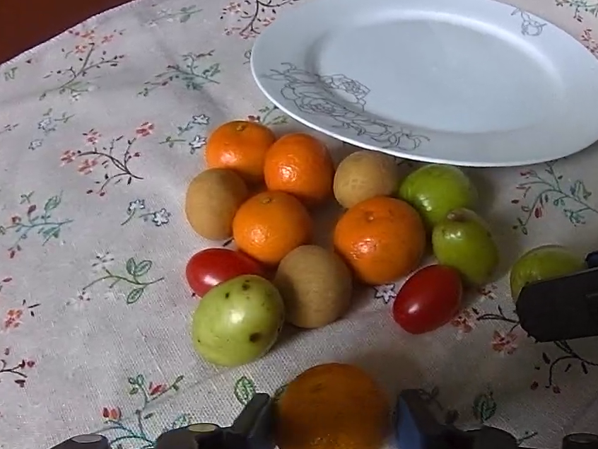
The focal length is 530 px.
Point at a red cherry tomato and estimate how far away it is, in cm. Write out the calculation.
Position in the image: (427, 301)
Opposite edges: (401, 327), (456, 271)
Size in the image = sqrt((456 - 401)^2 + (327 - 271)^2) = 78 px
Physical size ≈ 2.8 cm
Distance from the camera = focal length * physical size / size in the image = 530 * 2.8 / 78 = 19.0 cm
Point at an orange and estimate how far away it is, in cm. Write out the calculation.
Position in the image: (379, 237)
Opposite edges: (354, 205), (409, 272)
Size in the image = sqrt((409 - 354)^2 + (272 - 205)^2) = 87 px
Physical size ≈ 3.1 cm
Distance from the camera = focal length * physical size / size in the image = 530 * 3.1 / 87 = 18.9 cm
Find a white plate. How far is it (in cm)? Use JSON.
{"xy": [430, 74], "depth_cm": 27.8}
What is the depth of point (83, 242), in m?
0.217
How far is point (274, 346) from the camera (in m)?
0.184
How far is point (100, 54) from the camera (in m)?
0.305
